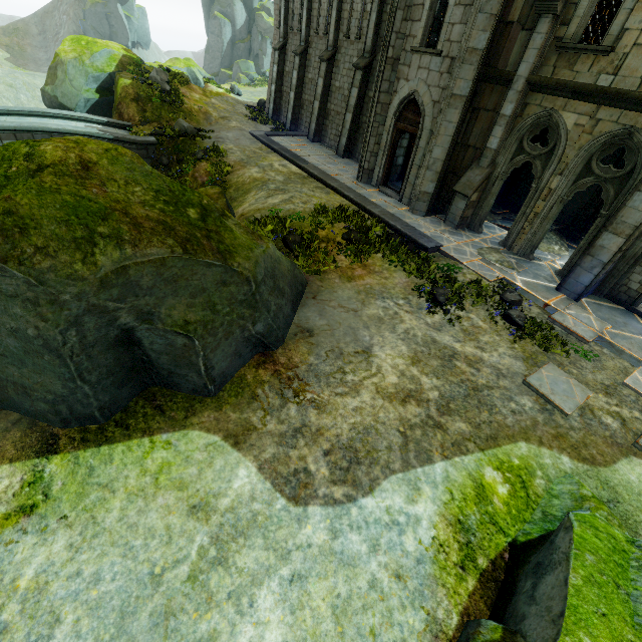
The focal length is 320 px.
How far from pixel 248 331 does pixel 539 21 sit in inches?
474

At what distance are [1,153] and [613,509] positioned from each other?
38.1ft

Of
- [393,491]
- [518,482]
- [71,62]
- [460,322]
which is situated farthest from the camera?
[71,62]

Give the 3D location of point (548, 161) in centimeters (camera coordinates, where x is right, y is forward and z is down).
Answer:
(726, 1025, -511)

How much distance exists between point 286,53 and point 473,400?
86.0 ft

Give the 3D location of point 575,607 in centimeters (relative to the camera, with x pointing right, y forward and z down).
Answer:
(281, 355, 317)

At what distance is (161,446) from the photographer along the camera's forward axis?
516cm

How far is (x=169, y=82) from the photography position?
2103 centimetres

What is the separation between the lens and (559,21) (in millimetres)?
8969

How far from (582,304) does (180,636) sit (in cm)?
1177

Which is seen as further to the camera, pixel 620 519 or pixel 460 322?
pixel 460 322

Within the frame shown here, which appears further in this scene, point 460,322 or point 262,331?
point 460,322

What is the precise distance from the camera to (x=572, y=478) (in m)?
5.63

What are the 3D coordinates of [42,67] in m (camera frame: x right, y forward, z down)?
(-47.21, 54.44, -42.95)

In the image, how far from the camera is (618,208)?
847 centimetres

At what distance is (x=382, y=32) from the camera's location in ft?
50.8

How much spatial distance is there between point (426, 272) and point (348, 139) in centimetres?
1225

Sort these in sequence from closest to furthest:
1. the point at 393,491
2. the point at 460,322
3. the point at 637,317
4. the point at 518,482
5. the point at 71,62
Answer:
the point at 393,491 → the point at 518,482 → the point at 460,322 → the point at 637,317 → the point at 71,62

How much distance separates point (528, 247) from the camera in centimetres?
1125

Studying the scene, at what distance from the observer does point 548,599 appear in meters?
3.81

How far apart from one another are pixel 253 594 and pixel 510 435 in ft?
17.0

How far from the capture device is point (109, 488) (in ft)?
15.2

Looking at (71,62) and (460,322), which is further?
(71,62)
